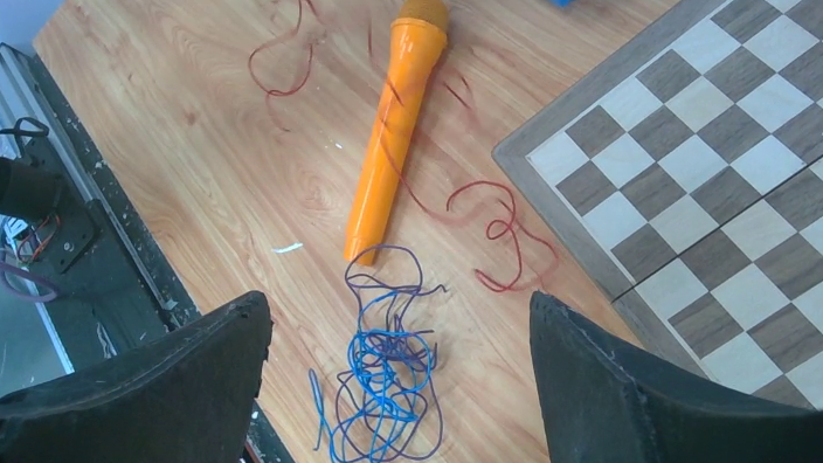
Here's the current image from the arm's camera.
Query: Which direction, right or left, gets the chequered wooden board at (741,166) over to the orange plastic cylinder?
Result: left
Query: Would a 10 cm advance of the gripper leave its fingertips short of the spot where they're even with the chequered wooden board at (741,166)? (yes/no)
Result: yes
